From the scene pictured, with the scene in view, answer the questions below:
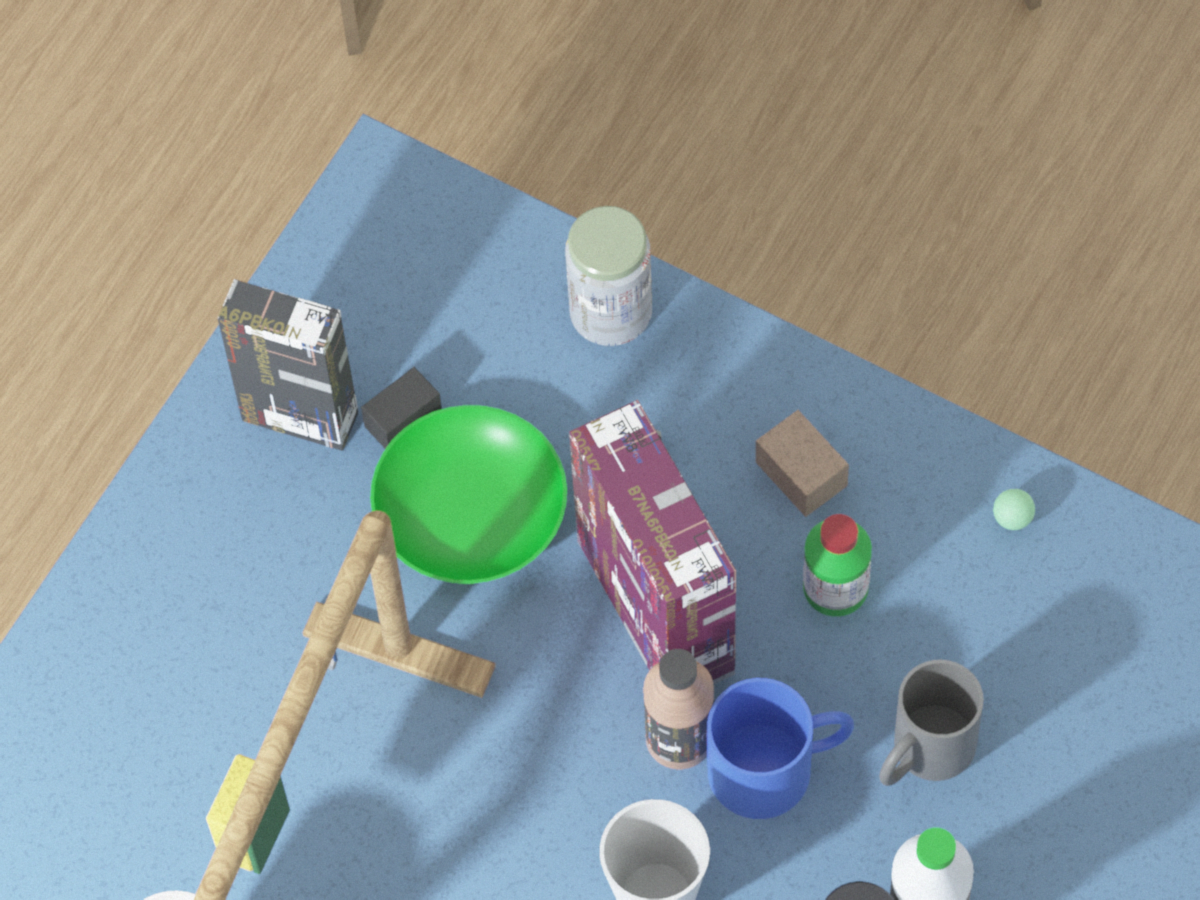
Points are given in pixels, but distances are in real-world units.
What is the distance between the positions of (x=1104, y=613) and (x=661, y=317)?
461 millimetres

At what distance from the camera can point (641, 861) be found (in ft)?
10.83

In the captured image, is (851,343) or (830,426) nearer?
(830,426)

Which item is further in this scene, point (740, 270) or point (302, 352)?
point (740, 270)

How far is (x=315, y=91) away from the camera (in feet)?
14.21

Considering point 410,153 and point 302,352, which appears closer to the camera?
point 302,352

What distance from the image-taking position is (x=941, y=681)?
331.4 centimetres

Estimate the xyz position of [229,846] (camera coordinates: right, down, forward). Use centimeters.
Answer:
(-27.5, 29.4, 304.6)

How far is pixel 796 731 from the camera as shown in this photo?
333.1 cm

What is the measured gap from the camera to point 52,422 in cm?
417.2

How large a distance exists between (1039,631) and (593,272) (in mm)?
474

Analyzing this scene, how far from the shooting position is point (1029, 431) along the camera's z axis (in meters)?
4.14

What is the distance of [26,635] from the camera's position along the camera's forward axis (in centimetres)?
341.5

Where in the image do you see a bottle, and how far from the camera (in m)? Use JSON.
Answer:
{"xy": [837, 566], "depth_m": 3.327}

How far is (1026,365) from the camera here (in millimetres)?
4170

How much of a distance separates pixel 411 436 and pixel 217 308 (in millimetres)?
813

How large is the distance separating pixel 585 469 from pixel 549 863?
326 millimetres

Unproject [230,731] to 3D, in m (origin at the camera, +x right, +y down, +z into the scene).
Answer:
(-0.304, 0.231, 3.373)
